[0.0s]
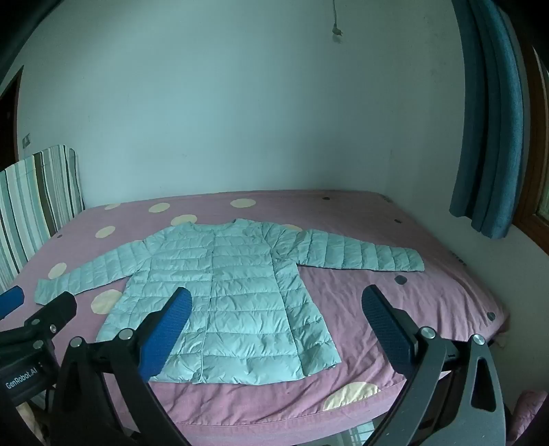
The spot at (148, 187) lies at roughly 0.961 m from the camera.
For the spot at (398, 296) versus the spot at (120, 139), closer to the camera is the spot at (398, 296).
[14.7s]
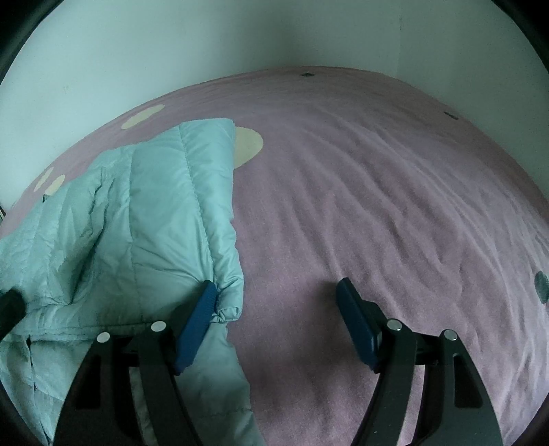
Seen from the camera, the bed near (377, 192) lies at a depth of 0.157 m.
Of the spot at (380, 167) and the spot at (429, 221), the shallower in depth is the spot at (429, 221).
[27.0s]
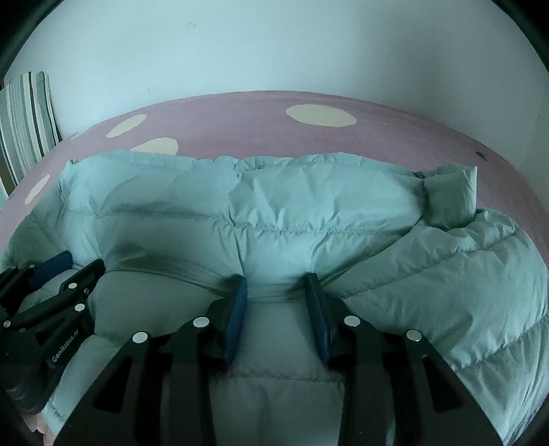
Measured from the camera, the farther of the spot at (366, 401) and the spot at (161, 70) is the spot at (161, 70).
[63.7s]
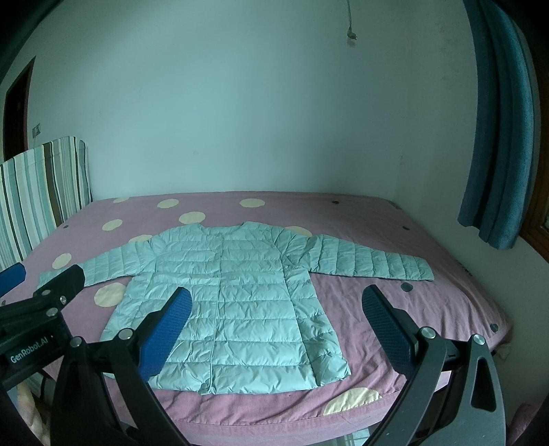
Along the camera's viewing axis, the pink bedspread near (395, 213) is 0.957 m out.
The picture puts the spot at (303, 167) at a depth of 1.020 m.
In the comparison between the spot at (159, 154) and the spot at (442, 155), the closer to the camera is the spot at (442, 155).
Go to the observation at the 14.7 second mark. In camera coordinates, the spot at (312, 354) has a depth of 0.092 m.
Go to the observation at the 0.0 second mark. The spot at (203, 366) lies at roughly 0.265 m from the camera.
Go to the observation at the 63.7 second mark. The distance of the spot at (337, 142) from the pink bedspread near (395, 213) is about 0.464 m.
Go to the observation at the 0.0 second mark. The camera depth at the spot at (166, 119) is 0.820 m.
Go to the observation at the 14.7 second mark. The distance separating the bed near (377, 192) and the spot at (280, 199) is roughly 0.081 m.
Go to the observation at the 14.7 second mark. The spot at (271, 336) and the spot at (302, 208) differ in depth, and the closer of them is the spot at (271, 336).
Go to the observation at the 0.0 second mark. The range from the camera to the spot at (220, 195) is 1.005 m.
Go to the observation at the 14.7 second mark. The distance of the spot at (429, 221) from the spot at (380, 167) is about 0.071 m.
